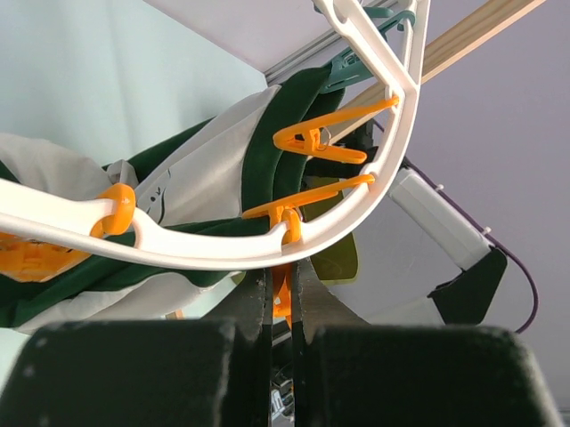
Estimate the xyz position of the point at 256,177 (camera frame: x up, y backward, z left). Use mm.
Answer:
(36, -266, 21)

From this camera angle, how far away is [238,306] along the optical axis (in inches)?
3.42

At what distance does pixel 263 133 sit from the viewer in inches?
10.40

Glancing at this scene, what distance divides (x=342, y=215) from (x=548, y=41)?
89.8cm

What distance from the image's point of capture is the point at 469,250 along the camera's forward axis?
1.670ft

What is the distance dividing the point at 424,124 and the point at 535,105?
0.24 metres

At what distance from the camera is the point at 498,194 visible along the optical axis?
786 millimetres

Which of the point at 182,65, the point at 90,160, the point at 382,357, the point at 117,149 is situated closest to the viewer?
the point at 382,357

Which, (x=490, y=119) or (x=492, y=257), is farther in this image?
(x=490, y=119)

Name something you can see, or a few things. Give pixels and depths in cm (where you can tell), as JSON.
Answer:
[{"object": "orange clip", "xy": [282, 302]}, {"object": "hanger", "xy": [223, 254]}, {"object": "garment", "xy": [206, 178], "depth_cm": 28.0}]

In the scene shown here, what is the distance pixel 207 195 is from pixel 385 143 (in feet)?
0.50

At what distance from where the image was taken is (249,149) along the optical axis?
269 millimetres

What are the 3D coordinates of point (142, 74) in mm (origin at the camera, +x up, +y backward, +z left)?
(287, -650, 267)

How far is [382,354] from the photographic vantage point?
0.03 metres

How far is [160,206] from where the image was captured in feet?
0.95

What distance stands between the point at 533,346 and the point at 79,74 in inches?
40.25

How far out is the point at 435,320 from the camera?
519 mm

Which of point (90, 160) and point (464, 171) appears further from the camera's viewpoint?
point (464, 171)
